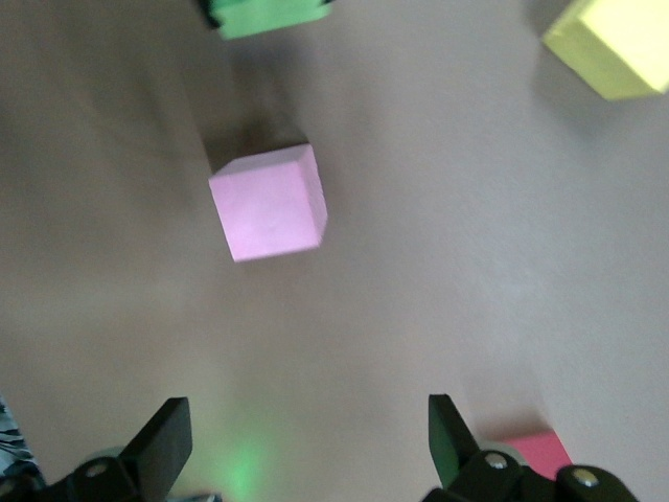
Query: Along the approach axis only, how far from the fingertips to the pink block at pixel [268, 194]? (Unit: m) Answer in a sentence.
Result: Along the tool axis, the pink block at pixel [268, 194] sits beyond the tool tip by 0.117 m.
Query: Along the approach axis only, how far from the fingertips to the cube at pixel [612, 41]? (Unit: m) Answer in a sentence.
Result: Along the tool axis, the cube at pixel [612, 41] sits beyond the tool tip by 0.083 m.
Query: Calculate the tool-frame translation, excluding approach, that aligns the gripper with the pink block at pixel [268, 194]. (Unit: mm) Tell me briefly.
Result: It's 34 mm left and 86 mm up.
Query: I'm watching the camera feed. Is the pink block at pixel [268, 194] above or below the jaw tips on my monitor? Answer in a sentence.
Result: The pink block at pixel [268, 194] appears above the jaw tips in the picture.
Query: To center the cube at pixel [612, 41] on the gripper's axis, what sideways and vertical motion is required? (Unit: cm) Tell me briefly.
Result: Shift 16.8 cm right and 17.1 cm up.
